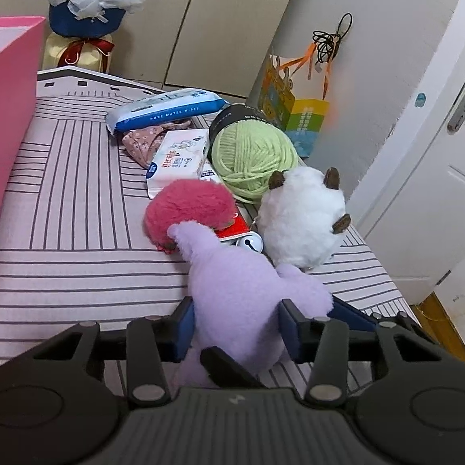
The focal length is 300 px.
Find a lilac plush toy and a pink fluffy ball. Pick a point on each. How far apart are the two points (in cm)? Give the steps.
Lilac plush toy: pixel (232, 285), depth: about 15.1 cm
Pink fluffy ball: pixel (187, 212), depth: about 20.1 cm
Offset in the image plane: about 5.0 cm
Depth offset = 20.1 - 15.1 = 5.0 cm
Straight-line distance = sqrt(offset in the image plane^2 + depth offset^2) = sqrt(5.0^2 + 5.0^2) = 7.1 cm
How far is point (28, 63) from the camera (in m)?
0.19
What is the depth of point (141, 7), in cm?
56.4
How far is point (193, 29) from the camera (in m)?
0.83
